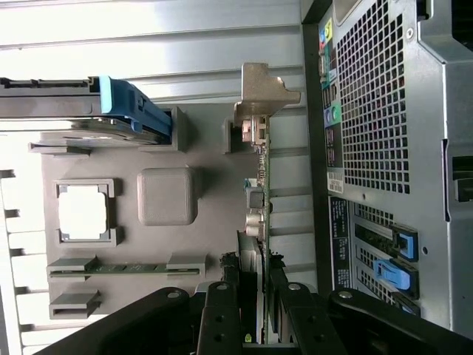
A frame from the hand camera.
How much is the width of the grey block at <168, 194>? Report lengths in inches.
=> Approx. 1.2in
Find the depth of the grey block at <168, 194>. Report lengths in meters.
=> Approx. 0.145m
